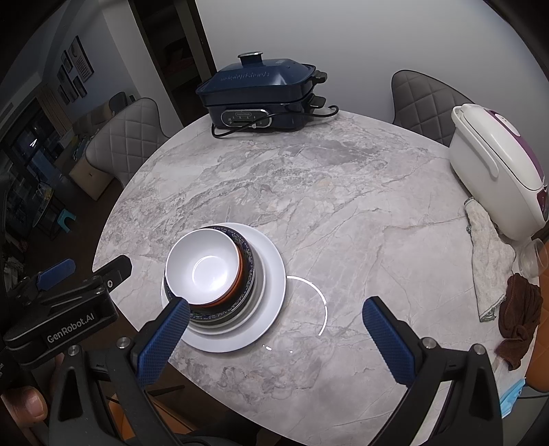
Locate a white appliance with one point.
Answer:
(494,165)

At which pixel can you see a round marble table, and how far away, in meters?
(343, 213), 0.392 meters

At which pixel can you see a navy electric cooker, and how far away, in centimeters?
(261, 100), 45.8 centimeters

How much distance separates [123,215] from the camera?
1.608ft

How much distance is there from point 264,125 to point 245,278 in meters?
0.431

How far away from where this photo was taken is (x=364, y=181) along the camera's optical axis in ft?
1.394

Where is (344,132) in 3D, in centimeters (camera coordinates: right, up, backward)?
(19.4, 29.5, -52.1)

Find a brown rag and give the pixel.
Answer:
(518, 316)

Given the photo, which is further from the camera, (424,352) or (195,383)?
(195,383)

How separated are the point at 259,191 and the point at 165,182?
0.293 metres

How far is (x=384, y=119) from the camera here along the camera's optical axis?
0.852 m

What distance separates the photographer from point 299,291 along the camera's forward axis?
0.332 m

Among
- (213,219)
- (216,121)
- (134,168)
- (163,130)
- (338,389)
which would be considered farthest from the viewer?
(163,130)

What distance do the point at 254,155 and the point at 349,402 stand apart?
0.565 m

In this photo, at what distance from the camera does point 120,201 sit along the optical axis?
526 mm

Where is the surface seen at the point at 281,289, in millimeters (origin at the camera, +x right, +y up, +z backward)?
(8, -79, -314)

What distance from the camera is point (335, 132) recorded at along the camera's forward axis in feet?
1.721

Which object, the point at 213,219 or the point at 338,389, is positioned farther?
the point at 213,219

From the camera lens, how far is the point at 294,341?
0.294 meters

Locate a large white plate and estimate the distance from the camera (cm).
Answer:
[275, 274], 33.0 cm

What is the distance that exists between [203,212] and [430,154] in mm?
630

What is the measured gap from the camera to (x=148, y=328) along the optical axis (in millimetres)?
78

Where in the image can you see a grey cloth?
(487, 257)
